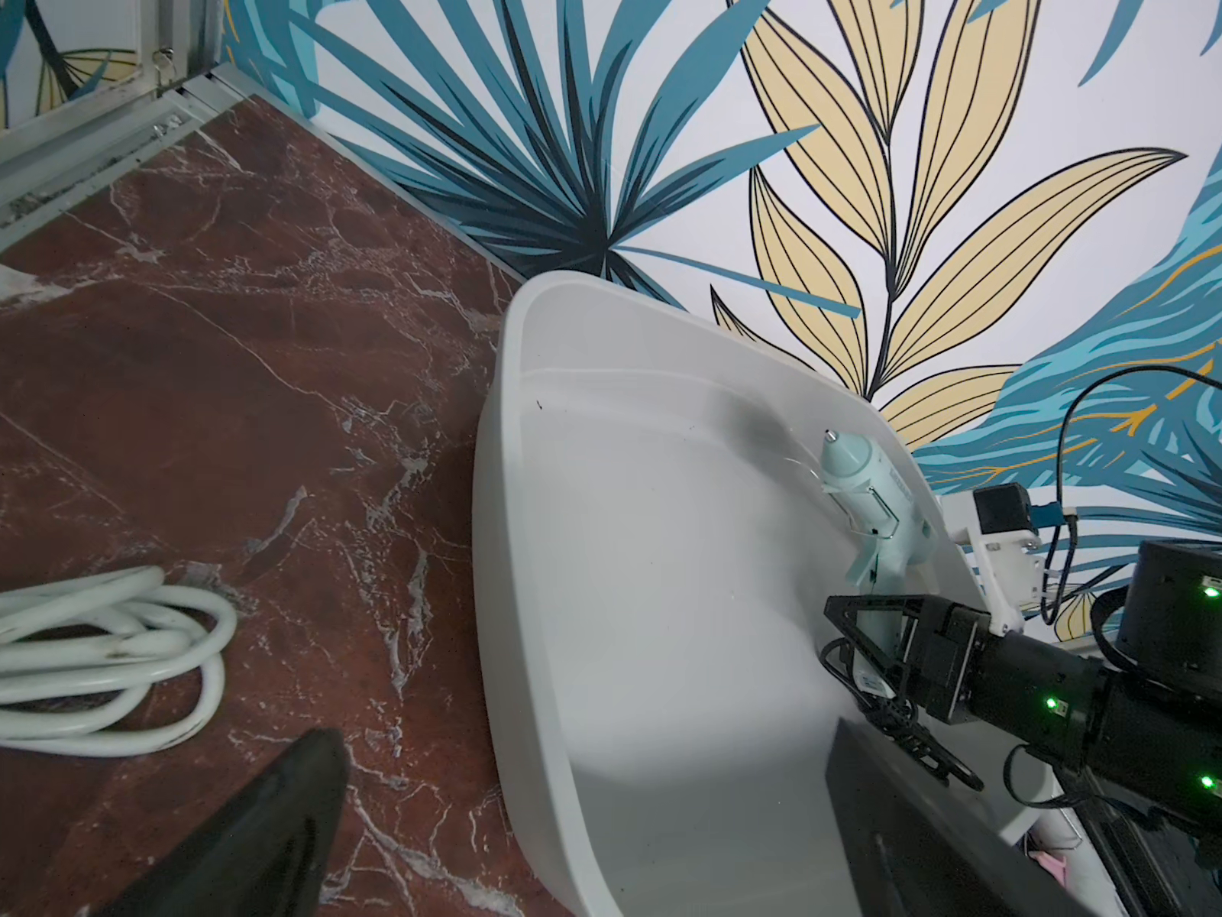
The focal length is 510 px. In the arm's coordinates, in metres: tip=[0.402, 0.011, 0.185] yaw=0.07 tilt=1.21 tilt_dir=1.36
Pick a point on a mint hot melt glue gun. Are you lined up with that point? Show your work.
Mint hot melt glue gun: at (873, 497)
Spot straight below the gripper: (335, 813)
Error right in the picture: about 0.312 m
Error up in the picture: about 0.198 m
Picture right, in the arm's axes = (cos(yaw), sin(yaw)) = (cos(0.07), sin(0.07)) = (0.998, 0.070)
Picture up, in the arm's axes = (-sin(yaw), cos(yaw)) = (-0.070, 0.998)
Move = error right * picture right + error up * picture up = 0.312 * (0.998, 0.070) + 0.198 * (-0.070, 0.998) = (0.298, 0.219) m
New position = tip + move = (0.402, 0.011) + (0.298, 0.219) = (0.700, 0.230) m
Length of the move = sqrt(0.298^2 + 0.219^2) = 0.370 m
Lined up (within 0.02 m)? 0.370 >= 0.02, so no
